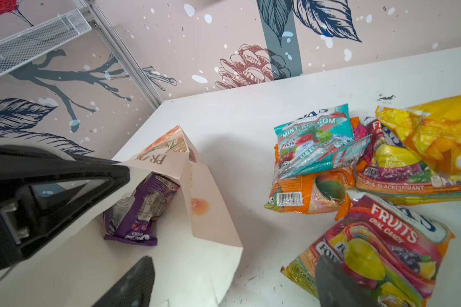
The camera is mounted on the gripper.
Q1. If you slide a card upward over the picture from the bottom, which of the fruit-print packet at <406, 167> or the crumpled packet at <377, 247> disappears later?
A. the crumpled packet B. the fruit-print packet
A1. B

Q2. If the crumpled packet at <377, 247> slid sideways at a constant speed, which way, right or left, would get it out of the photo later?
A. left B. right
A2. A

